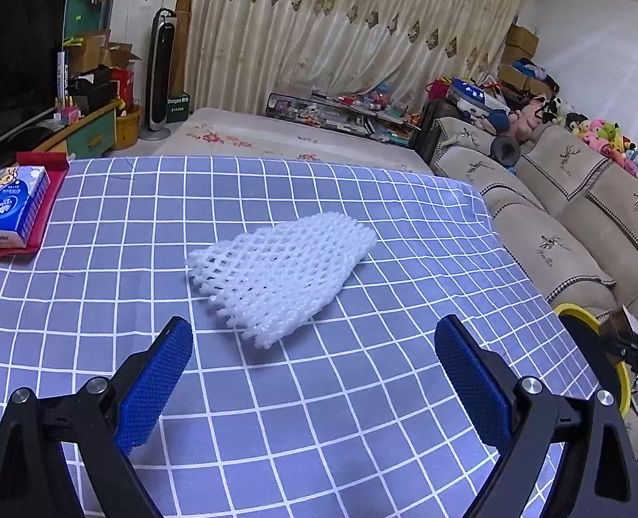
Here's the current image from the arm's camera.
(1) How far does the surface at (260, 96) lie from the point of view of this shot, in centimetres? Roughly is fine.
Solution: 239 cm.
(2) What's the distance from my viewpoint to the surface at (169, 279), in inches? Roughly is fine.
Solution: 8 in.
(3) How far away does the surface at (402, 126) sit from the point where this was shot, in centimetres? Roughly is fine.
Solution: 238 cm.
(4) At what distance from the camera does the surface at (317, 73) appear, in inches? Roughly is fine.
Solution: 93 in.
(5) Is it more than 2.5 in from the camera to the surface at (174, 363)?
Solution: Yes.
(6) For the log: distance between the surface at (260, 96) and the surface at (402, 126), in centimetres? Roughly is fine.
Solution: 126 cm.
